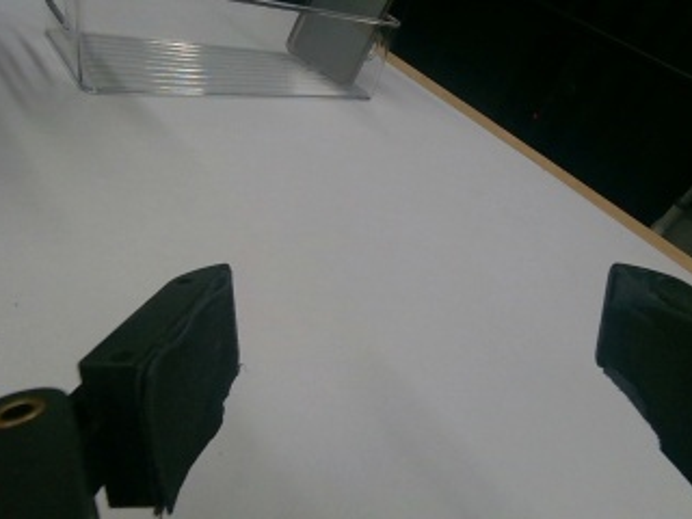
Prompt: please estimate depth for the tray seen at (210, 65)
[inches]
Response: 15.6in

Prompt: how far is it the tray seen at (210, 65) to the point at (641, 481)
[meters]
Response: 0.406m

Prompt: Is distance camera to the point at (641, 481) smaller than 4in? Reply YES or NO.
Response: NO

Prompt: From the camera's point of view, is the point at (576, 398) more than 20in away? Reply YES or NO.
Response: NO

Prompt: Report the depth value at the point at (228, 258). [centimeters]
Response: 23.3cm

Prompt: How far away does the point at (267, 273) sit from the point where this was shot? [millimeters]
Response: 233mm

